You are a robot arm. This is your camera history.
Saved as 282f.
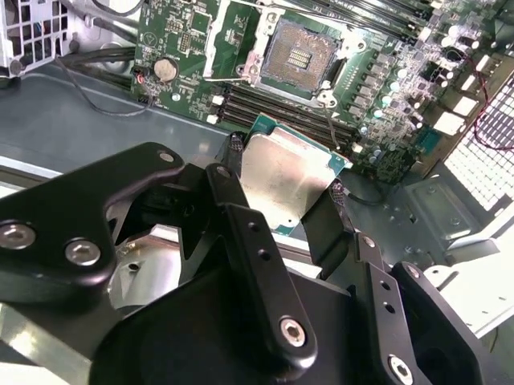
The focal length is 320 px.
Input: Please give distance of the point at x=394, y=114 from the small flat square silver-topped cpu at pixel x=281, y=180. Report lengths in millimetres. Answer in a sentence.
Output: The direct distance between the point at x=394, y=114 and the small flat square silver-topped cpu at pixel x=281, y=180 works out to 221 mm.
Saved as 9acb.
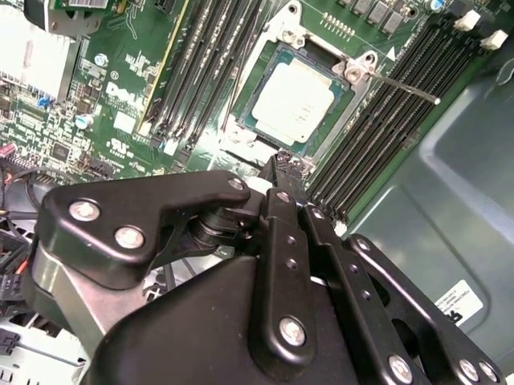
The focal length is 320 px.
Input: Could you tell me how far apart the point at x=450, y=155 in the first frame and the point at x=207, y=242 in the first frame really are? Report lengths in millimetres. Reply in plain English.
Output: Straight-line distance, the point at x=450, y=155 in the first frame to the point at x=207, y=242 in the first frame: 288 mm.
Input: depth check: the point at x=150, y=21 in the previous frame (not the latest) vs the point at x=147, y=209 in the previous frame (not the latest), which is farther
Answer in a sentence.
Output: Out of the point at x=150, y=21 in the previous frame (not the latest) and the point at x=147, y=209 in the previous frame (not the latest), the one further from the camera is the point at x=150, y=21 in the previous frame (not the latest).
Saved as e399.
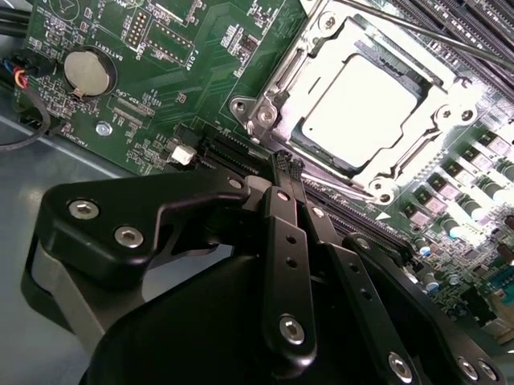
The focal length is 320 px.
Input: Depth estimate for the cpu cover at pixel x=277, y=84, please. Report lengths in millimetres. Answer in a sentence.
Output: The picture puts the cpu cover at pixel x=277, y=84 at a depth of 141 mm.
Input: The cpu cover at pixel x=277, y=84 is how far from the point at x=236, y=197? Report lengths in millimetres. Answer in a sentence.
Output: The segment joining the point at x=236, y=197 and the cpu cover at pixel x=277, y=84 has a length of 61 mm.
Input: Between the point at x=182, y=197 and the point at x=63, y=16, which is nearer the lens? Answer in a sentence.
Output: In the comparison between the point at x=63, y=16 and the point at x=182, y=197, the closer to the camera is the point at x=182, y=197.
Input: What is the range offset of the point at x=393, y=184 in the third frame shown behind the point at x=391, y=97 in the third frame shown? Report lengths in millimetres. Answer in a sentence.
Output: Taking the point at x=391, y=97 in the third frame shown as the reference, the point at x=393, y=184 in the third frame shown is farther away by 24 mm.
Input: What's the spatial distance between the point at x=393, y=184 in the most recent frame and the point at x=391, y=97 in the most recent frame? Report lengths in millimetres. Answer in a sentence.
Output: The 3D distance between the point at x=393, y=184 in the most recent frame and the point at x=391, y=97 in the most recent frame comes to 47 mm.
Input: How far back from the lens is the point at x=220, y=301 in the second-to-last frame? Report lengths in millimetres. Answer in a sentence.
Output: The point at x=220, y=301 in the second-to-last frame sits 71 mm from the camera.
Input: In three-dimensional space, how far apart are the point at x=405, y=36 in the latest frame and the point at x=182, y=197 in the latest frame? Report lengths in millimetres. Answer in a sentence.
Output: In the real scene, the point at x=405, y=36 in the latest frame and the point at x=182, y=197 in the latest frame are separated by 116 mm, point to point.
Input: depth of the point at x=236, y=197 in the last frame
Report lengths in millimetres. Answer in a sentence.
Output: The point at x=236, y=197 in the last frame is at a depth of 109 mm.
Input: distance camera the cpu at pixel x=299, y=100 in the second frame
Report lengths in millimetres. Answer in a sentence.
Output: The camera sees the cpu at pixel x=299, y=100 in the second frame at a depth of 202 mm.
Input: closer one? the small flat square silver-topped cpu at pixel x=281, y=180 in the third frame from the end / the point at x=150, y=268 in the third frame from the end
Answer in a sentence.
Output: From the camera's viewpoint, the closer of the small flat square silver-topped cpu at pixel x=281, y=180 in the third frame from the end and the point at x=150, y=268 in the third frame from the end is the small flat square silver-topped cpu at pixel x=281, y=180 in the third frame from the end.
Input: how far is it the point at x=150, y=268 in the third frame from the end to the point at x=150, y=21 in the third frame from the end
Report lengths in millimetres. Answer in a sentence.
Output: The Euclidean distance from the point at x=150, y=268 in the third frame from the end to the point at x=150, y=21 in the third frame from the end measures 299 mm.
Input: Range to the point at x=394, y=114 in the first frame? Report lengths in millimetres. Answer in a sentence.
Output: The estimated depth of the point at x=394, y=114 in the first frame from the camera is 317 mm.
